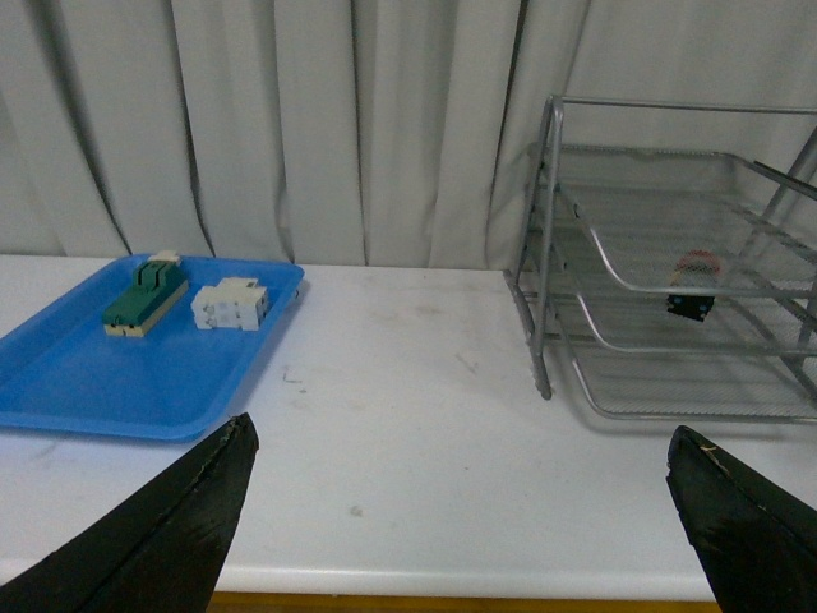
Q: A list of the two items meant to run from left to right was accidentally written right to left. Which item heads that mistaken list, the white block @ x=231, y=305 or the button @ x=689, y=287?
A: The button.
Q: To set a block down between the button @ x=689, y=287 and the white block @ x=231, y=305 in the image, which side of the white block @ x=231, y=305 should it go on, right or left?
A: Right.
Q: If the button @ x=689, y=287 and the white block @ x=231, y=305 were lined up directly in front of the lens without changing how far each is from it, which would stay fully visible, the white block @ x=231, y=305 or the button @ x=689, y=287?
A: The button.
